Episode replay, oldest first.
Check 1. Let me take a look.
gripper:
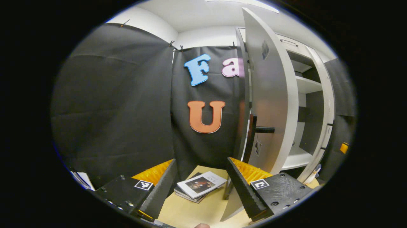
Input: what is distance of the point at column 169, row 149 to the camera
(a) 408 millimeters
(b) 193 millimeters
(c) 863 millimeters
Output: c
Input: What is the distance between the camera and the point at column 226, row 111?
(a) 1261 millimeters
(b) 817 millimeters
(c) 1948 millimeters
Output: b
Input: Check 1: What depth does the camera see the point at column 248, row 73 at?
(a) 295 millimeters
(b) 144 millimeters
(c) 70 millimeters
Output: a
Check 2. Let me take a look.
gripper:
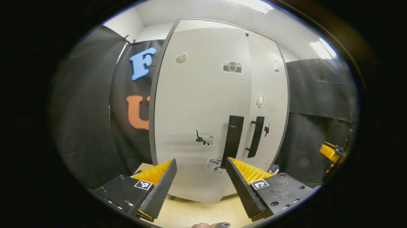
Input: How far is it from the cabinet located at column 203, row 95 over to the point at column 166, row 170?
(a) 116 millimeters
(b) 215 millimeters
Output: b
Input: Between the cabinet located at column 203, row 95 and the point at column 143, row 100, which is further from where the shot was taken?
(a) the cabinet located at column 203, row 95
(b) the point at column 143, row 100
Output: b
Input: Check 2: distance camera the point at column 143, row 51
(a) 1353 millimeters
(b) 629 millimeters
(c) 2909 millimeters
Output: b
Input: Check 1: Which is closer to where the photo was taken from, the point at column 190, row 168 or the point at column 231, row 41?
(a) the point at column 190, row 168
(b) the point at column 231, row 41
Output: b
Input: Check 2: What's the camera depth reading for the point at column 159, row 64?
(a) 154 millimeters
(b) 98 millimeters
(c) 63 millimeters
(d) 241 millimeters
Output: d
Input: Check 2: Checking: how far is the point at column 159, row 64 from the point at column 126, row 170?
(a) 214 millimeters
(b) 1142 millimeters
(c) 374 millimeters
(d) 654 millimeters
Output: b
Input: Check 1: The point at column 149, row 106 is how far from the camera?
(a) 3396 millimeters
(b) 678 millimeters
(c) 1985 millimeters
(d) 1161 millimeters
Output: b
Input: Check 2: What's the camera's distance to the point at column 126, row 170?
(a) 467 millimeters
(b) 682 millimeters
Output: b
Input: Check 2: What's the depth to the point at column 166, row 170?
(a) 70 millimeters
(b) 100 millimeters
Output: b
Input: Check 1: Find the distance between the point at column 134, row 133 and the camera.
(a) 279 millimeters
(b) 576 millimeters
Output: b
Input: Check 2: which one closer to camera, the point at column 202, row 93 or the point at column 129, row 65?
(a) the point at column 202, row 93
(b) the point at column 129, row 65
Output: a
